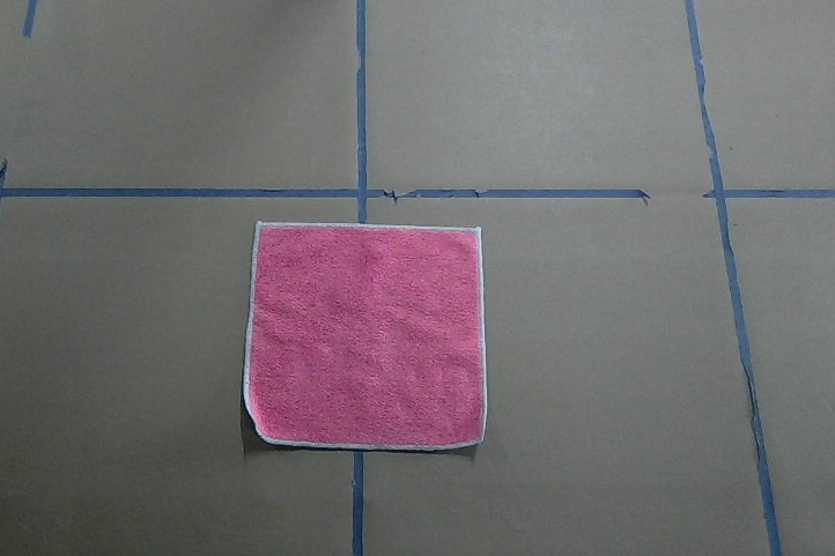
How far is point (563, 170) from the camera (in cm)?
90.7
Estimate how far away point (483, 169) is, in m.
0.907
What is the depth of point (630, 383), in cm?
82.3
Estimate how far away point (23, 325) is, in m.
0.840
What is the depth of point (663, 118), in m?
0.935
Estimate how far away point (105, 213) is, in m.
0.889
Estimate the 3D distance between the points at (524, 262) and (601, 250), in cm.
8.8
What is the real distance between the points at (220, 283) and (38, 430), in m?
0.230
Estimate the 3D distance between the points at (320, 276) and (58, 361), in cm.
28.1
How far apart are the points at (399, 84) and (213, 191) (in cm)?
25.0
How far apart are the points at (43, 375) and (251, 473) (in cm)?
23.8
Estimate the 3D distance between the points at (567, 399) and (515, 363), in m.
0.063
